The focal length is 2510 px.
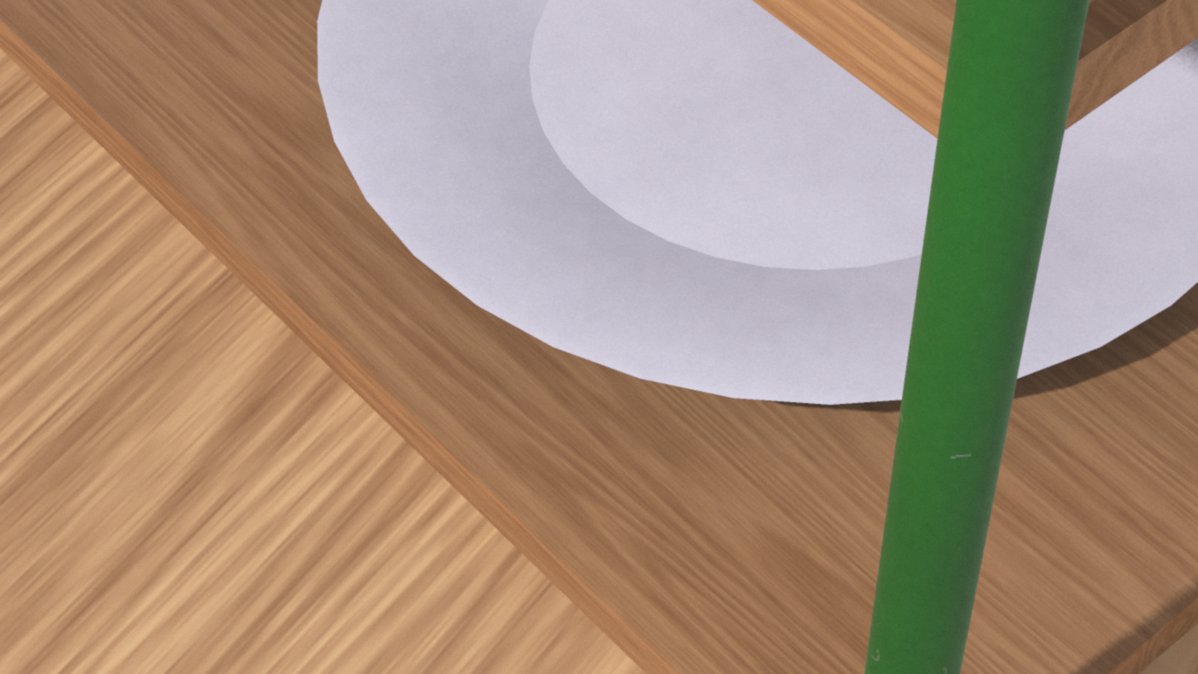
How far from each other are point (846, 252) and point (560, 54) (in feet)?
0.25

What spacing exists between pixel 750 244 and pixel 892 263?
0.03 meters

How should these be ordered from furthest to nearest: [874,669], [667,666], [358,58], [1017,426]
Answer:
1. [358,58]
2. [1017,426]
3. [667,666]
4. [874,669]

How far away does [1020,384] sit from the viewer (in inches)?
17.68

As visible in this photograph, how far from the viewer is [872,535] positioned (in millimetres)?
428

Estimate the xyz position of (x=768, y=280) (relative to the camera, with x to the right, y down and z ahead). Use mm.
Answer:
(31, -10, 457)

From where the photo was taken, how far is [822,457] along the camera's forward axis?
43.9 centimetres

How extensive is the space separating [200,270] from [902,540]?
206 mm

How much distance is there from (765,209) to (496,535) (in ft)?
0.27

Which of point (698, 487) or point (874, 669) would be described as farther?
point (698, 487)

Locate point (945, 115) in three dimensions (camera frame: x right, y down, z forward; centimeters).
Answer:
(3.6, -2.3, 26.1)

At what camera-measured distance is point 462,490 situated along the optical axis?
446 mm

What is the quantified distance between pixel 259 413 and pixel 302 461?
0.01m

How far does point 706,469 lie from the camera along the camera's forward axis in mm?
438

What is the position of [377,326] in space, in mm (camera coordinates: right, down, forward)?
(-40, -2, 459)

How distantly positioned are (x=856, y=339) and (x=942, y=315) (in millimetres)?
160

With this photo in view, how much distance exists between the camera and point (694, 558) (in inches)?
16.75

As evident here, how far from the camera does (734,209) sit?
0.47 m

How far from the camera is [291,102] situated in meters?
0.50

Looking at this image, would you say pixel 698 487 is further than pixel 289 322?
No

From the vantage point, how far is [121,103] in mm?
496

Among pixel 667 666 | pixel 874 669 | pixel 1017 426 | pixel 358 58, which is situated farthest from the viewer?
pixel 358 58
